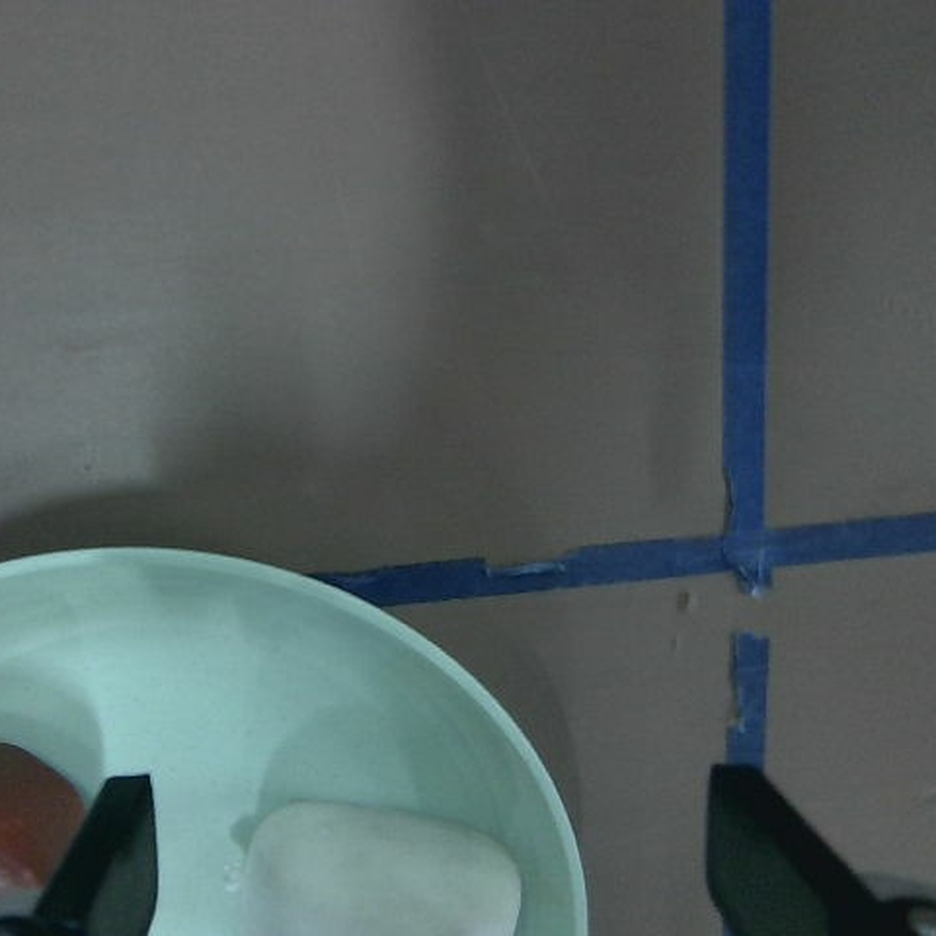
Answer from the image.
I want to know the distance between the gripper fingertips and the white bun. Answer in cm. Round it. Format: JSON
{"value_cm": 5}
